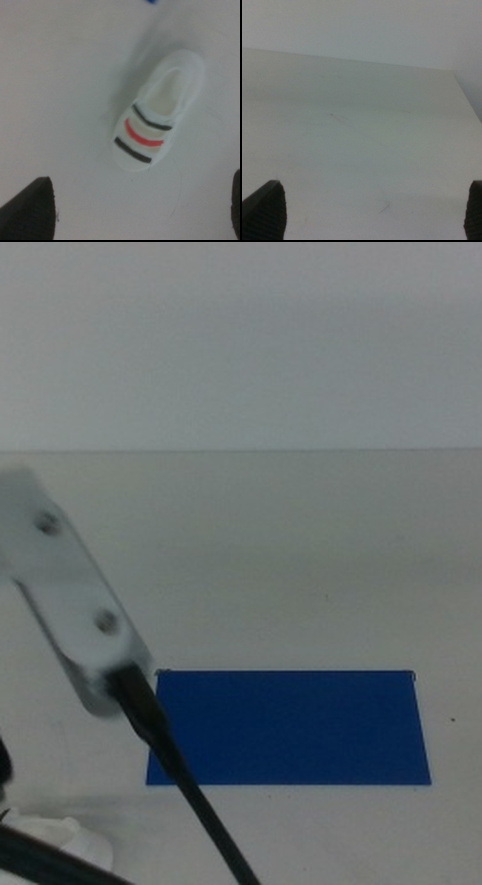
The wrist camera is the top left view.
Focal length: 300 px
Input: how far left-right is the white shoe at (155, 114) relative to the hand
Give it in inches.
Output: 0.5in right
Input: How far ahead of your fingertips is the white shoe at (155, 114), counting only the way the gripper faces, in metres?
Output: 0.144m
